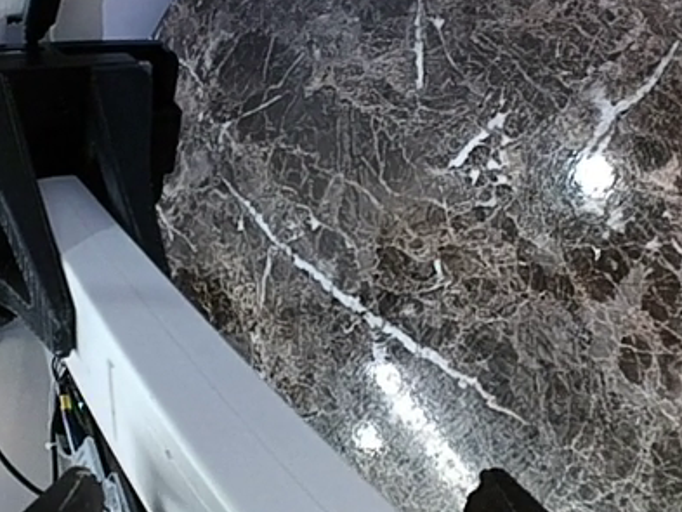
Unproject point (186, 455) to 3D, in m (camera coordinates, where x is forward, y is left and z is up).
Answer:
(0.080, 0.021, -0.029)

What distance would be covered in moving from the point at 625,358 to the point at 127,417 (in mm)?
196

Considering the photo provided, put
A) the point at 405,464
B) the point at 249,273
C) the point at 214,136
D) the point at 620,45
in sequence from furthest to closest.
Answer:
the point at 214,136 → the point at 249,273 → the point at 405,464 → the point at 620,45

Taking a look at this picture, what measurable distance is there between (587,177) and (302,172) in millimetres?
185

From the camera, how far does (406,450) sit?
11.10 inches

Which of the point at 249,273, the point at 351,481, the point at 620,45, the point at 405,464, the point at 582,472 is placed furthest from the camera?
the point at 249,273

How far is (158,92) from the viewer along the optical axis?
0.190 metres

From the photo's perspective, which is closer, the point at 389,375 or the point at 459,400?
the point at 459,400

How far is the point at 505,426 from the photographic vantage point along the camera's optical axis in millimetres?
251

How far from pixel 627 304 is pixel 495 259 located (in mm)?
68

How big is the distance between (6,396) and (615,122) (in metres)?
0.734

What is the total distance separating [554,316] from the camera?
24.7 centimetres

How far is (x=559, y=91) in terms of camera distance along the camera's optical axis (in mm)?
264

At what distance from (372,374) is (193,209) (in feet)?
0.711

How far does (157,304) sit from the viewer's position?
0.111 m

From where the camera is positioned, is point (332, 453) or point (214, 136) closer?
point (332, 453)

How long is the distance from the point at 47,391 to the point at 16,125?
52.6 cm

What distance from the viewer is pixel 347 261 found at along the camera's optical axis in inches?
13.14

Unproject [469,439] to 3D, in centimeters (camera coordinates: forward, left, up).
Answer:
(26.1, -5.9, -8.4)

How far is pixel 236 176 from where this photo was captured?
42.0 cm

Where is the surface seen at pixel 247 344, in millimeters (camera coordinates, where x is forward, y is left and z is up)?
(375, 59, -57)

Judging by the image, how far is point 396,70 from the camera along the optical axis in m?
0.337

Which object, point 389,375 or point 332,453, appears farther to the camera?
point 389,375
